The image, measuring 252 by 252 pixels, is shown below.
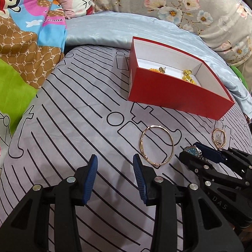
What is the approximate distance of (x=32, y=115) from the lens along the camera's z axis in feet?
0.473

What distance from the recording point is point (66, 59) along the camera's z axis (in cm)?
24.0

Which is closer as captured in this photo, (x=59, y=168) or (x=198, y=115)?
(x=59, y=168)

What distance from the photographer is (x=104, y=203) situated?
4.43 inches

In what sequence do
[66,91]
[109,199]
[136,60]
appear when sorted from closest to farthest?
1. [109,199]
2. [136,60]
3. [66,91]

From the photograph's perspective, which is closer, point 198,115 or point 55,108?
point 55,108

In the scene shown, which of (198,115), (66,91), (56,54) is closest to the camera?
(66,91)

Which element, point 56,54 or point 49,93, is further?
point 56,54

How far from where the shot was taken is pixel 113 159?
14.2cm

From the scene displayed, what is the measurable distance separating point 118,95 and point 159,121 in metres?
0.082

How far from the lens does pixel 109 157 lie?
141 mm

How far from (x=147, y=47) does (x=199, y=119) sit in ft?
0.717

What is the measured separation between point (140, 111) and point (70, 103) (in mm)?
111

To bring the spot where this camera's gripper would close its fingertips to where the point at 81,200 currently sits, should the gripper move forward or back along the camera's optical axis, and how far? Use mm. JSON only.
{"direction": "back", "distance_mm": 69}

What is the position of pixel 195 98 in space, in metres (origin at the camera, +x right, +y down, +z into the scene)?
(0.121, -0.047, 0.176)

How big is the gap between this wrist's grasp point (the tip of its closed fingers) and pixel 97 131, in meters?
0.045

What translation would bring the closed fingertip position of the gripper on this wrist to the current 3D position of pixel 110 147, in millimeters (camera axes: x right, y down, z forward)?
(-7, -8, 19)

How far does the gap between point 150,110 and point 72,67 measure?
0.191 meters

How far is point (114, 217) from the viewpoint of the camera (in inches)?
4.17

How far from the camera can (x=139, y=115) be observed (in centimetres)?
18.4

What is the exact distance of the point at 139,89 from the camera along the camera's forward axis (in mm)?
175

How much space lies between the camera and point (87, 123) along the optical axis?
158mm

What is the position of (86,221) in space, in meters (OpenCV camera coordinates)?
(-0.041, 0.107, 0.096)

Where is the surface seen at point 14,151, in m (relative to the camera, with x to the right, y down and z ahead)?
(-0.157, 0.037, 0.110)

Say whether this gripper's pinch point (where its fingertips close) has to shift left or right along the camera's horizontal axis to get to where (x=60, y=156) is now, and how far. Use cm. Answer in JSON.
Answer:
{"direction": "left", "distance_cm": 6.7}

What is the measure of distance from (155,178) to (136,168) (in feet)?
0.103

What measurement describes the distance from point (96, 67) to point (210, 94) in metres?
0.233
